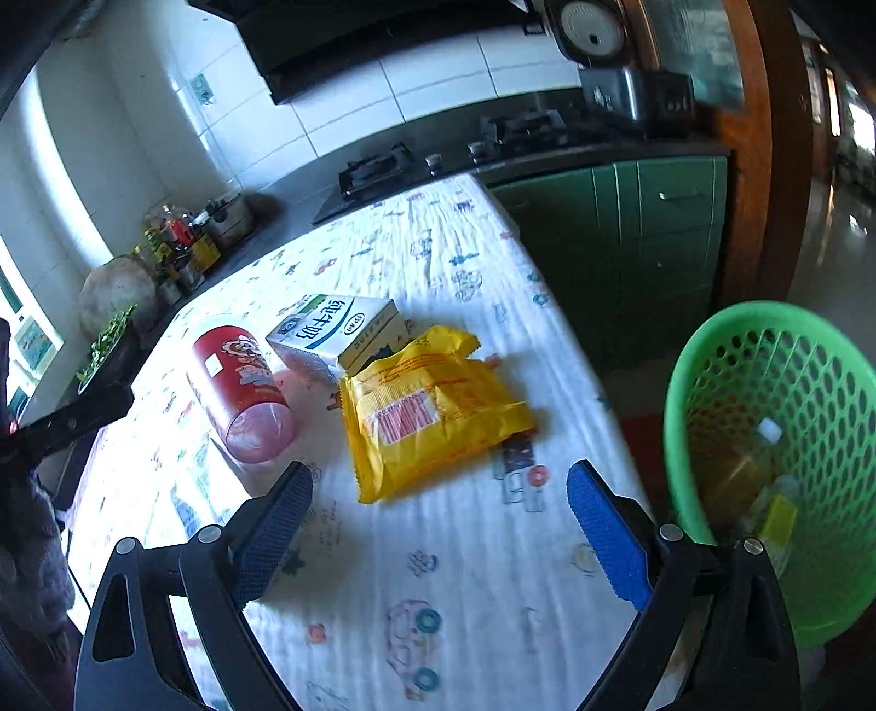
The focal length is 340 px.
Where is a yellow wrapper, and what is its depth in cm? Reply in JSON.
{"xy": [424, 408], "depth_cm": 17.6}
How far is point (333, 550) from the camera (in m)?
0.166
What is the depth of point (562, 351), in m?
0.209
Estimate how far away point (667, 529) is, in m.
0.067
